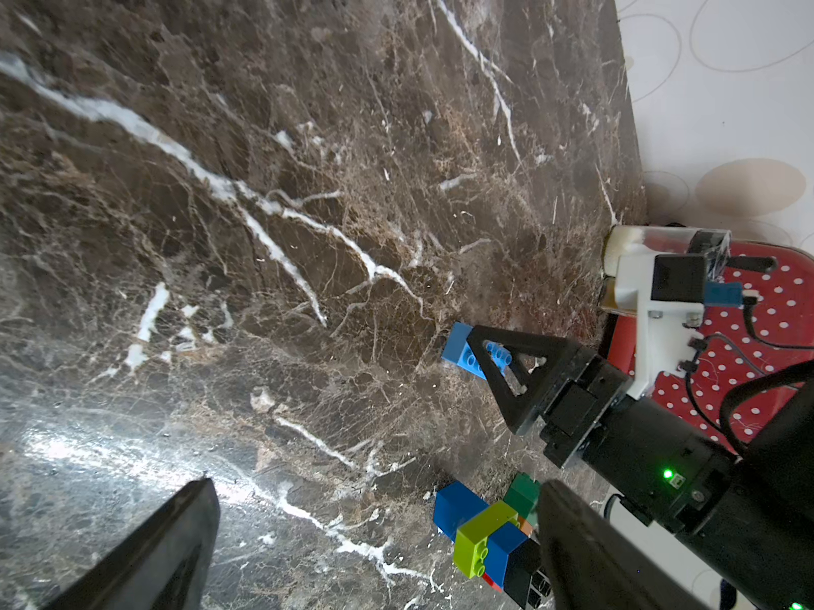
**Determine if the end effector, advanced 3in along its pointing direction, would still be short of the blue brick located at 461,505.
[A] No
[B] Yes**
[B] Yes

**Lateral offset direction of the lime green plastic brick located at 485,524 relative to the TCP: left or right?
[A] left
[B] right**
[B] right

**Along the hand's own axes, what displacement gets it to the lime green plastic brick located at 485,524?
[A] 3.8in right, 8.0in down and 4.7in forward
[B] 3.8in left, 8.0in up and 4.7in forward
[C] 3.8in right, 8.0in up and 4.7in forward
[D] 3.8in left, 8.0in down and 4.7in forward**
[A] 3.8in right, 8.0in down and 4.7in forward

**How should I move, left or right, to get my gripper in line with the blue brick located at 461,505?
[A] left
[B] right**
[B] right

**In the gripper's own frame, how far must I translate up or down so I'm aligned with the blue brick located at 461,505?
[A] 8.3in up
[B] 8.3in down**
[B] 8.3in down

